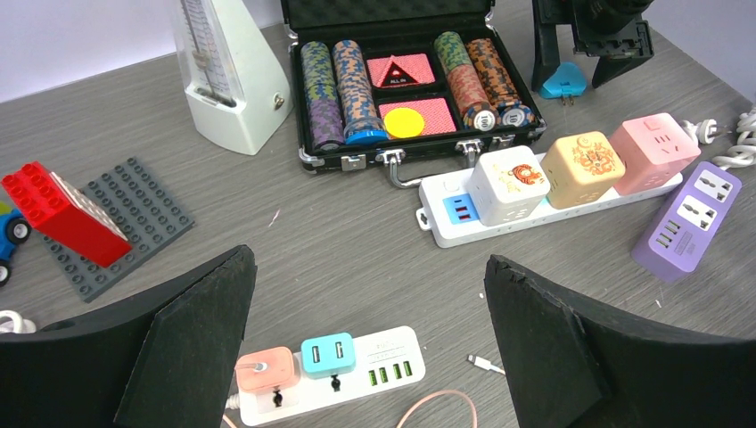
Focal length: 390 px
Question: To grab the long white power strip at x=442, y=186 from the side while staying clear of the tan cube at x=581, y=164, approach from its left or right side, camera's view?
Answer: Left

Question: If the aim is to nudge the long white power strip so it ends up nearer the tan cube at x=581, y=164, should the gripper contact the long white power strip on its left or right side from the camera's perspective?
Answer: Left

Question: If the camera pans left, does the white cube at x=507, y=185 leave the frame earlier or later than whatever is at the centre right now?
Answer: Earlier

